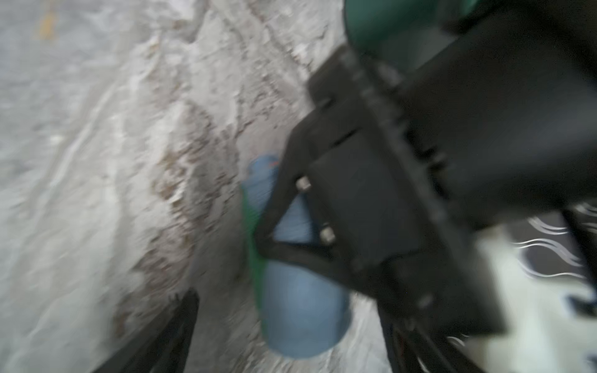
Seen from the camera, the blue sock seen at x=300, y=306 lies at a depth of 11 centimeters.
To be aimed dead at the blue sock seen at x=300, y=306, I should move in my camera view down.
